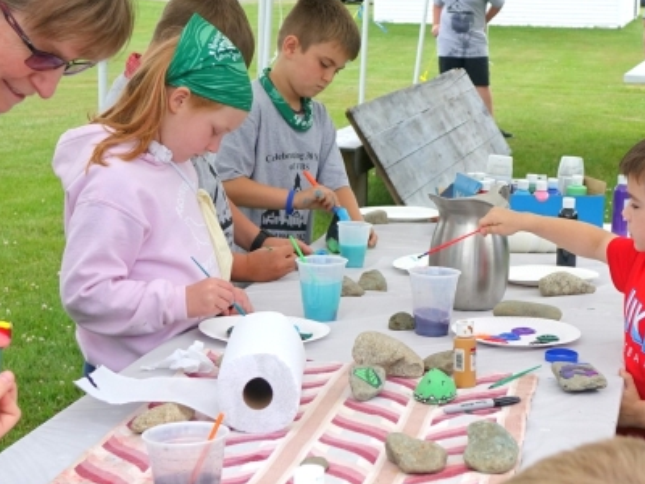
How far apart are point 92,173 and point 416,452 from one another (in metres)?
1.25

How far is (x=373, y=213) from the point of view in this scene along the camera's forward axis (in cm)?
511

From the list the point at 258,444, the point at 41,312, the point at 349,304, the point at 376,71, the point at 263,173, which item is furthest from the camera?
the point at 376,71

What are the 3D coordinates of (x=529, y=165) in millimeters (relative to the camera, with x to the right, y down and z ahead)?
(1921, -709, 11040)

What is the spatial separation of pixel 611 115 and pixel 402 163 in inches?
358

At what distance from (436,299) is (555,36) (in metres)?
27.7

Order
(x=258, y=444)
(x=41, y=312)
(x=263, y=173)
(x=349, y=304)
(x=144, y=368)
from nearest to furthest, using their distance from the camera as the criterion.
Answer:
1. (x=258, y=444)
2. (x=144, y=368)
3. (x=349, y=304)
4. (x=263, y=173)
5. (x=41, y=312)

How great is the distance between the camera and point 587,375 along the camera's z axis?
277 centimetres

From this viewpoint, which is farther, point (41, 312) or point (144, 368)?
point (41, 312)

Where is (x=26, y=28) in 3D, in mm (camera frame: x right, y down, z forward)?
(-596, -433, 2478)

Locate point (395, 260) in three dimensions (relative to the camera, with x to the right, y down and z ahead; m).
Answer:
(0.25, 0.06, 4.15)

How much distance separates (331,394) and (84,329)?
792 millimetres

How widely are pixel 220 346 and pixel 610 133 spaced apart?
11.0 m

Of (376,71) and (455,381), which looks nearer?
(455,381)

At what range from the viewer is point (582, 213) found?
490cm

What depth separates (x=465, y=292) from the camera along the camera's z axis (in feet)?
11.6

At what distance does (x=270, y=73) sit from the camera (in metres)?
4.85

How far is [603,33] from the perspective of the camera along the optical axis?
30856 millimetres

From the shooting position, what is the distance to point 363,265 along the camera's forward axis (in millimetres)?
4250

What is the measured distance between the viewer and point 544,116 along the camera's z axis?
49.1 feet

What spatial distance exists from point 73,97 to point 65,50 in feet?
52.7

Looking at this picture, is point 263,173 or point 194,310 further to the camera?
point 263,173

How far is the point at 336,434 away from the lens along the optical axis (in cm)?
250
